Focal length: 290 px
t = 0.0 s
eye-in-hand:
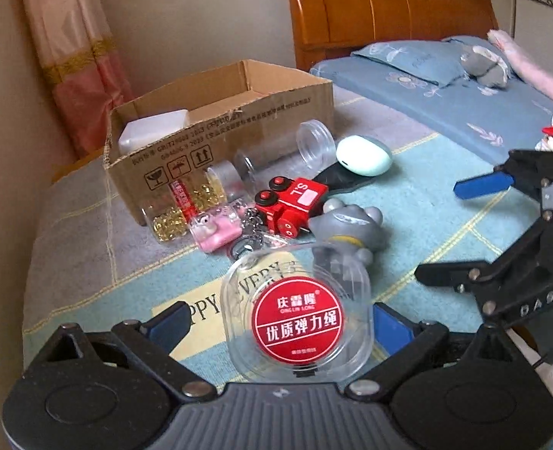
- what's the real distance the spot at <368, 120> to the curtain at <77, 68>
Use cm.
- The distance is about 72.3cm.
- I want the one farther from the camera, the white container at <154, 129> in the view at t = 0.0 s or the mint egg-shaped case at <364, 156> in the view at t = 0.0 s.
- It would be the white container.
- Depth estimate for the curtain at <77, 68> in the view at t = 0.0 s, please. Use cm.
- The curtain at <77, 68> in the view at t = 0.0 s sits about 52.7cm away.
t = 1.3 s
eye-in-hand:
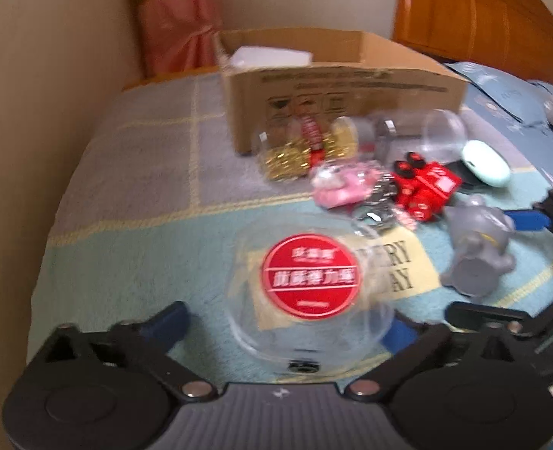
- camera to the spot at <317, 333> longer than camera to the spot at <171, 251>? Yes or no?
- No
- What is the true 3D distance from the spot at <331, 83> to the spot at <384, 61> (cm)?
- It comes to 24.1cm.
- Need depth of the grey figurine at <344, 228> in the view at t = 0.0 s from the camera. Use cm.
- Looks like 18.6cm.
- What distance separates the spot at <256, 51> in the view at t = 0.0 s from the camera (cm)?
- That's 105.6cm.
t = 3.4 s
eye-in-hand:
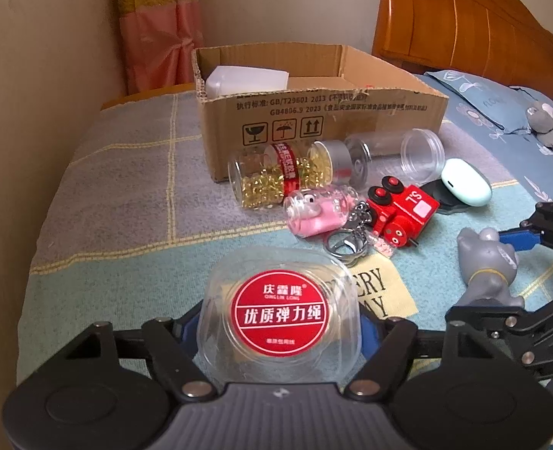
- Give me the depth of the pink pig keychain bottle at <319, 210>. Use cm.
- 19.4cm from the camera.
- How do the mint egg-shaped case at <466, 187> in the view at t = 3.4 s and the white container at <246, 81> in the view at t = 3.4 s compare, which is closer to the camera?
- Pretty sure it's the mint egg-shaped case.
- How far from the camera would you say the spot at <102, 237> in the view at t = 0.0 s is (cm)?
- Its depth is about 26.6cm.
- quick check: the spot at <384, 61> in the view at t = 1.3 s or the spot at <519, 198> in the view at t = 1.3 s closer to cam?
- The spot at <519, 198> in the view at t = 1.3 s is nearer.
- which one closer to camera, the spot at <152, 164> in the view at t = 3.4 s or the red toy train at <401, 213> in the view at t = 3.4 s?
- Should be the red toy train at <401, 213> in the view at t = 3.4 s.
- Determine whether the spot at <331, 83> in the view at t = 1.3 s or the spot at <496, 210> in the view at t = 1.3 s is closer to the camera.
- Going with the spot at <496, 210> in the view at t = 1.3 s.
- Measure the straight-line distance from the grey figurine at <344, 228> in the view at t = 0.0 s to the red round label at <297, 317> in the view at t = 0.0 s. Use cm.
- Around 8.7cm, point to point.
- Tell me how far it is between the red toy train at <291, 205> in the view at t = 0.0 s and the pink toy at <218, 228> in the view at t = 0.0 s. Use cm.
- Around 6.2cm, point to point.
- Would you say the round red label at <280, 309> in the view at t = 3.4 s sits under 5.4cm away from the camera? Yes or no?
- No
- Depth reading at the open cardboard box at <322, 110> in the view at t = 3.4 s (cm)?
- Maybe 21.6cm.
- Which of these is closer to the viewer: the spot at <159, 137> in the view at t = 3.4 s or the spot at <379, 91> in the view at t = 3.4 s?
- The spot at <379, 91> in the view at t = 3.4 s is closer.
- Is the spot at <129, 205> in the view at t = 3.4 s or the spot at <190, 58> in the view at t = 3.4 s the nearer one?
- That's the spot at <129, 205> in the view at t = 3.4 s.
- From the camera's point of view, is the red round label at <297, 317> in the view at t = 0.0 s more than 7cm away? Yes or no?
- Yes
